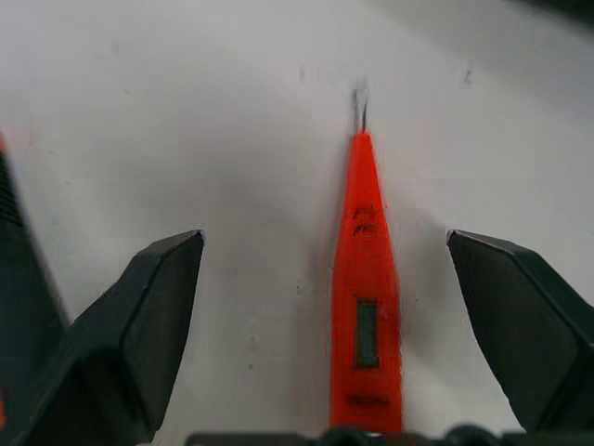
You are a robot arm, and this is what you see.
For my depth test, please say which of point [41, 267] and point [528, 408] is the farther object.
point [41, 267]
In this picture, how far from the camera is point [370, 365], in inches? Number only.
3
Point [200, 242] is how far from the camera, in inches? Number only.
4
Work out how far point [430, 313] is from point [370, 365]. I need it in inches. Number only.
1
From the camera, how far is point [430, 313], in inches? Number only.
4
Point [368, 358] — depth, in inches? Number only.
3
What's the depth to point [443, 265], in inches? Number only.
4
